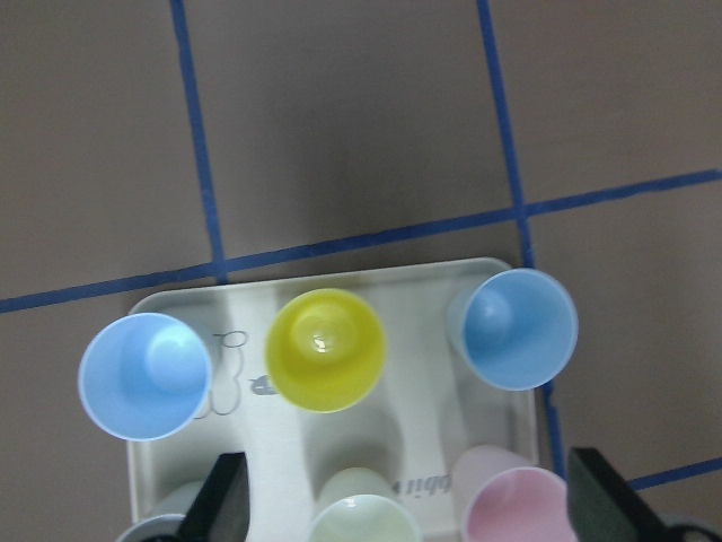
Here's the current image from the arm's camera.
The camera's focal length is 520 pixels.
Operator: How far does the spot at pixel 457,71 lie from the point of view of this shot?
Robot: The camera is 423 mm from the spot at pixel 457,71.
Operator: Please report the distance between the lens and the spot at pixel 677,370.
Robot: Roughly 438 mm from the viewpoint.
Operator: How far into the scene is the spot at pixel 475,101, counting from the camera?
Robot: I'd say 424 mm.
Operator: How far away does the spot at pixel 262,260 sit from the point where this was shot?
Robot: That's 406 mm.
